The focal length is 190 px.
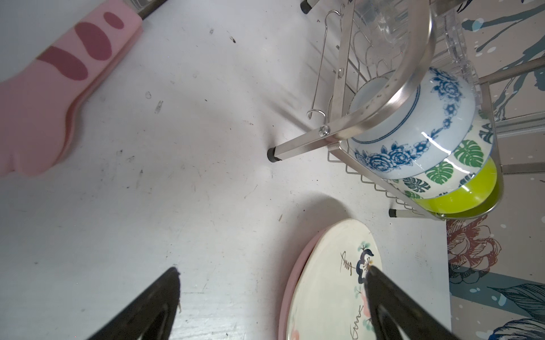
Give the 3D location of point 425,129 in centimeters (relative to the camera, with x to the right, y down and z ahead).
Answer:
(12.9, -2.8, 16.0)

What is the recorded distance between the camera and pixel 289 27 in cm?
26.8

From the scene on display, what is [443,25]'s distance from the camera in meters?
0.237

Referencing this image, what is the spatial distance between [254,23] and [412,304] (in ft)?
0.895

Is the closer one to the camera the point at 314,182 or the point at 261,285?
the point at 261,285

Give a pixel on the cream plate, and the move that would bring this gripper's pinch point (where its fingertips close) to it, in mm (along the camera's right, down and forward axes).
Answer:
(329, 279), offset (74, 82, 145)

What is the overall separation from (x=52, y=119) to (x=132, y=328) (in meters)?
0.120

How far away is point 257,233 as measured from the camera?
0.201 meters

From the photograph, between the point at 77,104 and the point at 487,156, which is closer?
the point at 77,104

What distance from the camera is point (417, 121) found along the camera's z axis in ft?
0.531

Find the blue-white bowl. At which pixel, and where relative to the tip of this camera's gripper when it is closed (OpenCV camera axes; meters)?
[413, 126], offset (0.122, -0.082, 0.069)

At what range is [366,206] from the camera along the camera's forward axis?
0.337 meters

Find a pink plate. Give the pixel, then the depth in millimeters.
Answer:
(292, 277), 204 millimeters

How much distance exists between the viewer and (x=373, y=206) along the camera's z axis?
351 mm

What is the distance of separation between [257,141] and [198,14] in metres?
0.131

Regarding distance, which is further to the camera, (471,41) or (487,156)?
(471,41)

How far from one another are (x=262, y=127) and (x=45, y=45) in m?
0.170

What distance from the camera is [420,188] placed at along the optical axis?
21.9 cm

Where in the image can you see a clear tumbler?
(383,26)

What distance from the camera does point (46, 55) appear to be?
0.360 feet

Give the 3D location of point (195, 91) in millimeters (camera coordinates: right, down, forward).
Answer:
(-71, -65, 179)
